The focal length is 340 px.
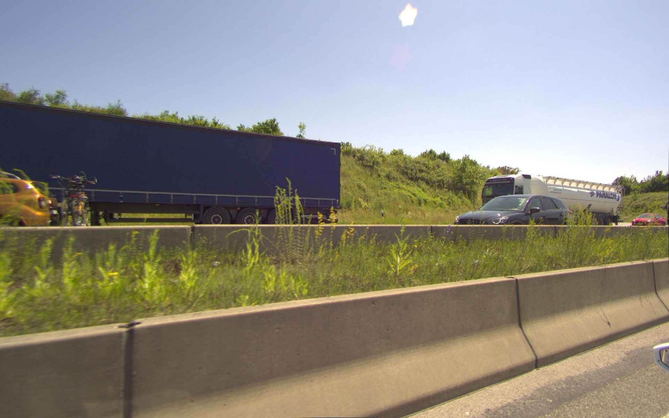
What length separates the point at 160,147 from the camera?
40.7 ft

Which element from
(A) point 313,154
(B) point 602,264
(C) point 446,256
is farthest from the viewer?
(A) point 313,154

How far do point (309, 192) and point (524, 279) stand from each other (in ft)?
40.2

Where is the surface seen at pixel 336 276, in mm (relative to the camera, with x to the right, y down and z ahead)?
(-1, 587, 3247)

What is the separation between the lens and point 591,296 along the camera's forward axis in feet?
14.6

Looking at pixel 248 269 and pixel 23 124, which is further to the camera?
pixel 23 124

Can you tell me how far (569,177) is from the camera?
26180mm

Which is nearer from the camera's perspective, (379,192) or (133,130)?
(133,130)

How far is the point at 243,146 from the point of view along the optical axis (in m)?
14.0

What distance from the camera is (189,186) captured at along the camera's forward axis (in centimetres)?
1289

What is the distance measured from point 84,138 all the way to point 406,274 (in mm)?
12441

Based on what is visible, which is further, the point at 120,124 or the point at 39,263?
the point at 120,124

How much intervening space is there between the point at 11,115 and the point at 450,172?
3940 centimetres

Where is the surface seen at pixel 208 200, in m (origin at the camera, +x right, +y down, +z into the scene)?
(-4.97, -0.42, 13.27)

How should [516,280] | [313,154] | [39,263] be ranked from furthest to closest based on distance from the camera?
1. [313,154]
2. [516,280]
3. [39,263]

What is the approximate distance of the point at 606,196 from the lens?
2903 cm

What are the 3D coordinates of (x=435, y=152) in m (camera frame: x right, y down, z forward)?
(14.29, -8.24, 49.66)

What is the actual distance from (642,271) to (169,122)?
13682mm

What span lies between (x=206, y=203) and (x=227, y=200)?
2.58 ft

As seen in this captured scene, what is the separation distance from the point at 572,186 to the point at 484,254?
27.2 metres

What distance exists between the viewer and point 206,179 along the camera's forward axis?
1320cm

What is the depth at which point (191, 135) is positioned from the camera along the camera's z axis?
510 inches

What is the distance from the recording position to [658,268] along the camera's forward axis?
5596 mm
